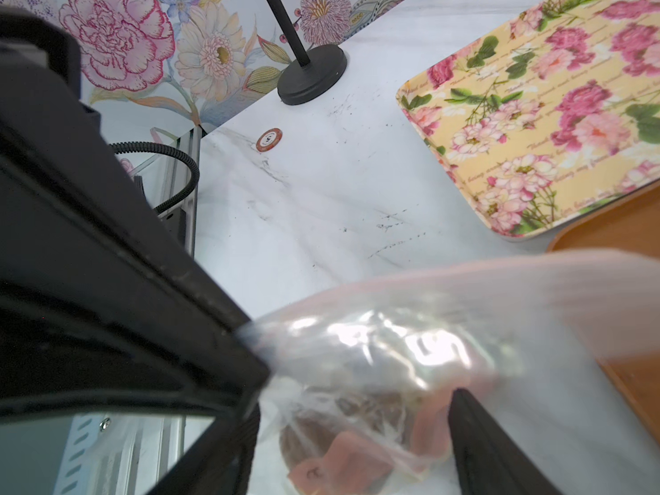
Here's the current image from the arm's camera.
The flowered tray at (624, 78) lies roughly twenty-nine centimetres from the fingertips.
